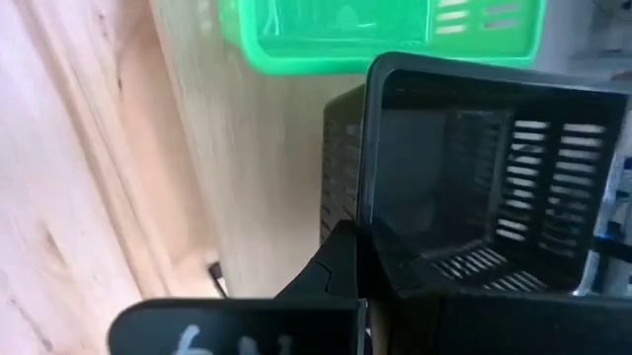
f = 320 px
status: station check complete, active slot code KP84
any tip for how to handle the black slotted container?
grip it by the rim and keep it level while moving it.
Give me the range from the camera to the held basket at (464, 177).
18.4 cm
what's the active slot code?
it's KP84
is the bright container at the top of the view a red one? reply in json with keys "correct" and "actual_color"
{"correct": false, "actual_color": "green"}
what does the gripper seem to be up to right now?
picking up or moving a basket
